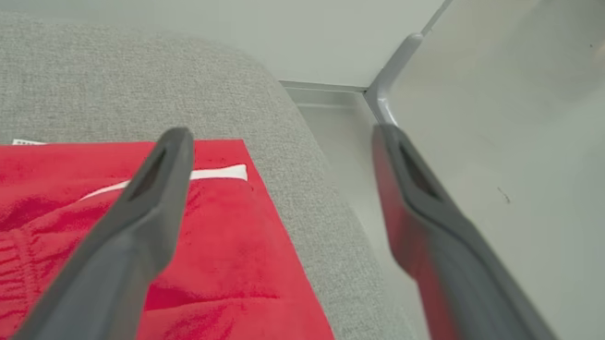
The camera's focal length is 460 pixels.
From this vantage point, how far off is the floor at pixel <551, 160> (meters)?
About 1.398 meters
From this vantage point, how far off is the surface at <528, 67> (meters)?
About 1.763 meters
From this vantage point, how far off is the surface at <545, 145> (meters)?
About 1.433 meters
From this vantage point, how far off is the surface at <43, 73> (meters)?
About 0.287 meters
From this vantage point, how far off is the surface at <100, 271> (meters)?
About 0.072 meters
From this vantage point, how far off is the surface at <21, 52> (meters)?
About 0.290 meters
